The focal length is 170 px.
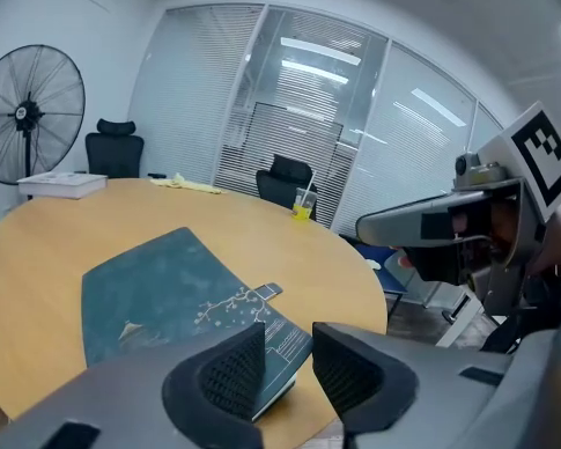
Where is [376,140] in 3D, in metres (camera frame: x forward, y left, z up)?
(1.229, -0.761, 0.687)

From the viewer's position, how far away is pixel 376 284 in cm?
34.8

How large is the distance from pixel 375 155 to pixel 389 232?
4.727 feet

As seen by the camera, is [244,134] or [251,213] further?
[244,134]

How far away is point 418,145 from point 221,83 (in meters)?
1.702

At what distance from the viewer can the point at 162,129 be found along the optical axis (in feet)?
4.266

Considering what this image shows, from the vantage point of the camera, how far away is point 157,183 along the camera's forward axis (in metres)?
0.649

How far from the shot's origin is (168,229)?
0.325 metres

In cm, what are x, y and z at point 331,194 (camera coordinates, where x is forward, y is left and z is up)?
(141.7, -42.3, 25.0)

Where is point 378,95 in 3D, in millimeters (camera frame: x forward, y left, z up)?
(1123, -773, 1057)

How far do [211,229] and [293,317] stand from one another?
0.275 meters

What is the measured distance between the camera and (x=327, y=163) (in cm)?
135.3

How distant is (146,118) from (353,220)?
2.100 m

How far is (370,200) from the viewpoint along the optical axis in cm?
136.4

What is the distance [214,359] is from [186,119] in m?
1.716

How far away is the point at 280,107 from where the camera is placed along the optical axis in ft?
4.121

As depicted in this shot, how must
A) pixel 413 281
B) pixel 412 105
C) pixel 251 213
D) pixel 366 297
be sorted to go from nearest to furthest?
1. pixel 366 297
2. pixel 251 213
3. pixel 412 105
4. pixel 413 281

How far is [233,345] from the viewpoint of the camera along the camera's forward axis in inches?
2.97

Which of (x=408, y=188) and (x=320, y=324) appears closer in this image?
(x=320, y=324)

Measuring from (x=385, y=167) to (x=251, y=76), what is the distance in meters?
1.316

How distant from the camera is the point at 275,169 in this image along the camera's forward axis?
1140mm

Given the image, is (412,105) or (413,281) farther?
(413,281)

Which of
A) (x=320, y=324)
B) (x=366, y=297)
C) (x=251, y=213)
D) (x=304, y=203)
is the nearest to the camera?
(x=320, y=324)
